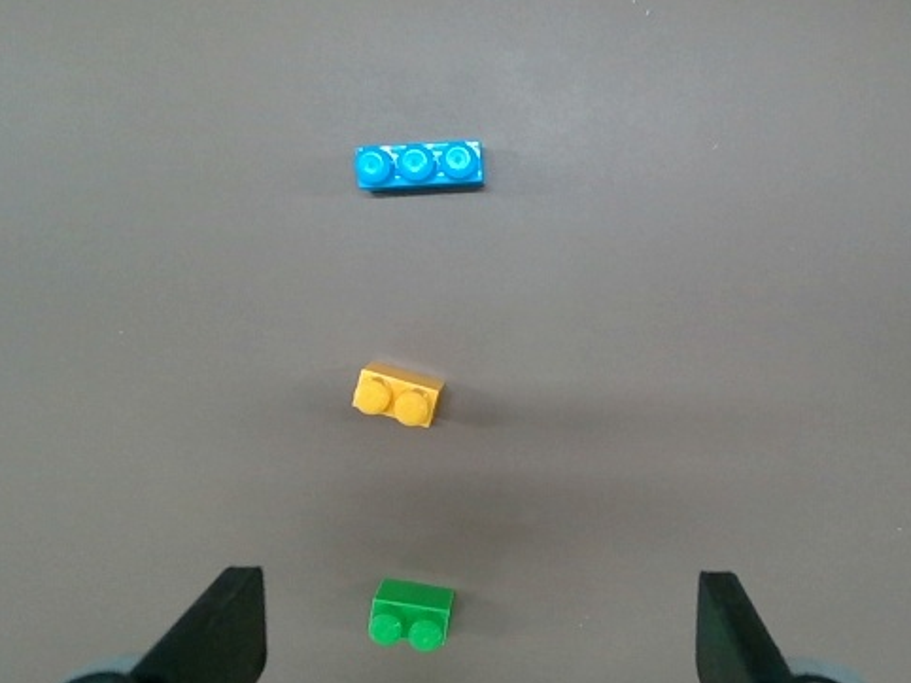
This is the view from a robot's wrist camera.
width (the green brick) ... 6.4 cm
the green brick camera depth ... 58.5 cm
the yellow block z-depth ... 56.1 cm
